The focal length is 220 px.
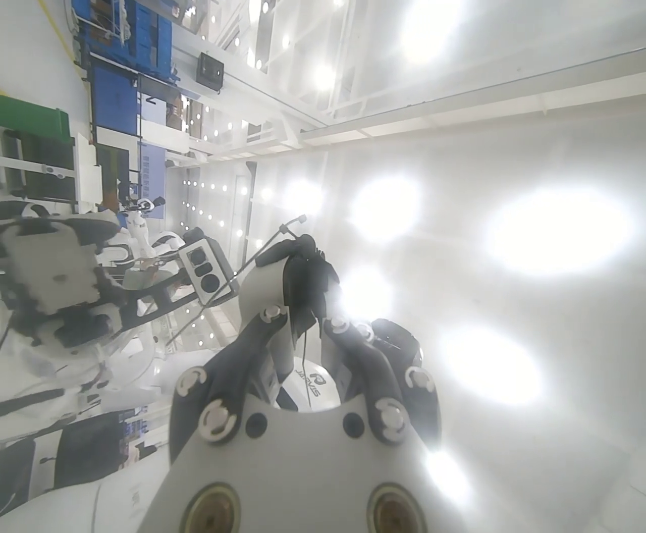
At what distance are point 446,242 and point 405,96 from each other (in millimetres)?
1587

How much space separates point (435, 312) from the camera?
7.282ft

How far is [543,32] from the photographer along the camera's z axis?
160.0 centimetres

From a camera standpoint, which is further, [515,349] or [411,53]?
[411,53]

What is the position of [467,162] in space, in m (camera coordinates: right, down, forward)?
(1.388, -0.904, 2.000)

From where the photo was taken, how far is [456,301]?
2.057 m

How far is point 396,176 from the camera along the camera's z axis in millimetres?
2490

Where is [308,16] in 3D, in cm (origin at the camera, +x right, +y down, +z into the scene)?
(-3.4, -393.8, 358.3)

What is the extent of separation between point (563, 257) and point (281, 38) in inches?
213.12

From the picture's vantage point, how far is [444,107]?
1.747 m

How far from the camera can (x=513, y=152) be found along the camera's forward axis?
177.8 centimetres

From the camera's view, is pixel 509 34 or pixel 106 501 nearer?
pixel 106 501

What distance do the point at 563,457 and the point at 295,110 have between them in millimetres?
4053

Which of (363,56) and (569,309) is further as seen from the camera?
(363,56)

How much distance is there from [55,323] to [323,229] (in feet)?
10.778

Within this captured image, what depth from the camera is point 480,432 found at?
75.00 inches

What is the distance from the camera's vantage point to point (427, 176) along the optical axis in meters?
2.257

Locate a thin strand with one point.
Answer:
(252, 259)
